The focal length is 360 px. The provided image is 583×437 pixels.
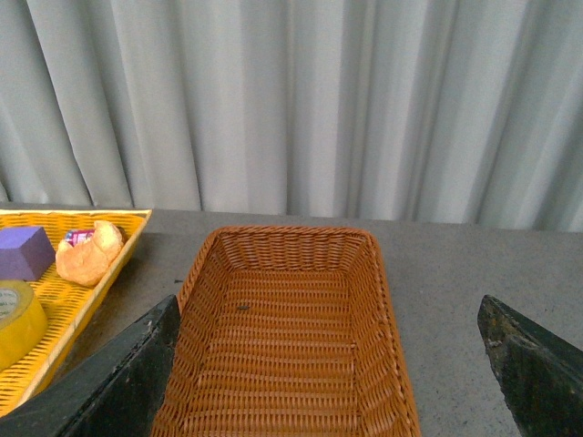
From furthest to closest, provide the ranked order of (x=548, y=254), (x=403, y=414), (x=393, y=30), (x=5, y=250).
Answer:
1. (x=548, y=254)
2. (x=393, y=30)
3. (x=5, y=250)
4. (x=403, y=414)

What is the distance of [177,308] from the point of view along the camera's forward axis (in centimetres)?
10.1

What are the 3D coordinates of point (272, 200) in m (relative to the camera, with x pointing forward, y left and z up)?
(0.710, 0.037, 0.043)

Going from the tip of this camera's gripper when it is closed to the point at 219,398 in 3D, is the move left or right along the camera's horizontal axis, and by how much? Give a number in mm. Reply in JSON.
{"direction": "left", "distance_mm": 80}

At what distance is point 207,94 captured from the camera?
617 millimetres

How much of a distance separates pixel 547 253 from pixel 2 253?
0.83 metres

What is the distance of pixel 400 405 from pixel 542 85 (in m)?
0.55

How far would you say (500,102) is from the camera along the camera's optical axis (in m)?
0.57

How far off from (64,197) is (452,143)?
758 mm

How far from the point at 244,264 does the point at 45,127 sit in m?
0.45

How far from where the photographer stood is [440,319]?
1.552 feet

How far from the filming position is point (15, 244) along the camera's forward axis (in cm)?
50.1

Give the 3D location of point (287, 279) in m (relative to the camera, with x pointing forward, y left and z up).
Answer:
(0.525, 0.007, -0.081)

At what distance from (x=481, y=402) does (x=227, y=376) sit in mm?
265

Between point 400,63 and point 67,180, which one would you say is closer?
point 400,63

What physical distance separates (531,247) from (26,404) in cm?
72.1

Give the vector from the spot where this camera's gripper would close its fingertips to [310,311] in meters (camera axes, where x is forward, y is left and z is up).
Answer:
(0.366, -0.016, -0.092)

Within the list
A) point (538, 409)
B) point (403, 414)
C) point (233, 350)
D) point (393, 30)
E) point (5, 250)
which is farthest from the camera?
point (393, 30)

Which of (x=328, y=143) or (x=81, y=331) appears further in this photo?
(x=328, y=143)

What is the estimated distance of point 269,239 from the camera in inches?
21.20

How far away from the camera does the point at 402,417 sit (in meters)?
0.29

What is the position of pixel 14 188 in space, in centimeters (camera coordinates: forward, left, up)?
(74.5, 57.6, 7.3)

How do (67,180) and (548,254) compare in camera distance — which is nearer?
(548,254)

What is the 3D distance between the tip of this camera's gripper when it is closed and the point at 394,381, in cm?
26.7

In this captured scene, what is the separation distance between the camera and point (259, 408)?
0.35 meters

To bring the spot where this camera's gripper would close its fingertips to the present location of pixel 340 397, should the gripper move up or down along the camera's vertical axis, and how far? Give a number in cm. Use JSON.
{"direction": "down", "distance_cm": 15.3}

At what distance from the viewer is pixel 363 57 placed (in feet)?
1.92
